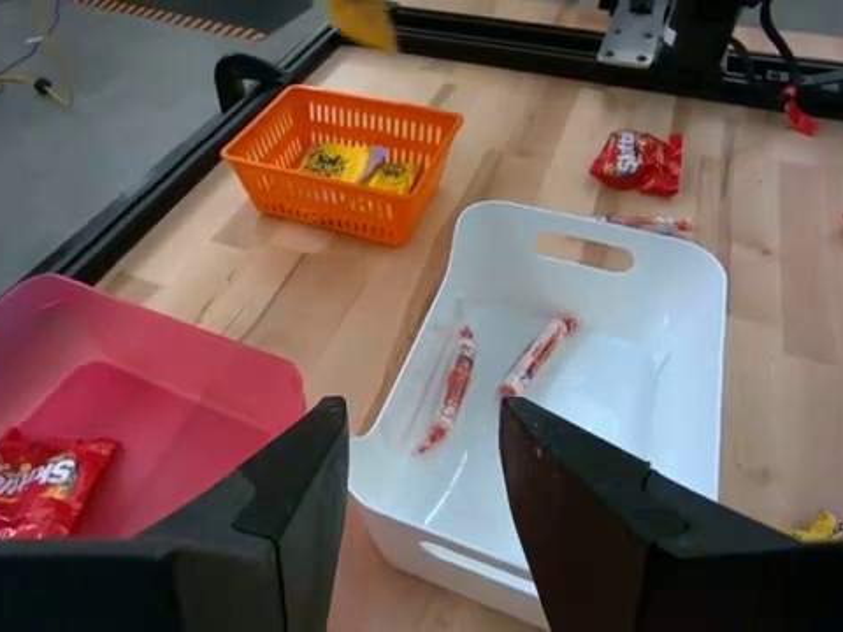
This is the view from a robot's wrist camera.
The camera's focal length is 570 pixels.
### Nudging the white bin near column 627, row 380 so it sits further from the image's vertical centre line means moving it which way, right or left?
right

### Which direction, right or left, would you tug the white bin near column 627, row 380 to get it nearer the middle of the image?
left

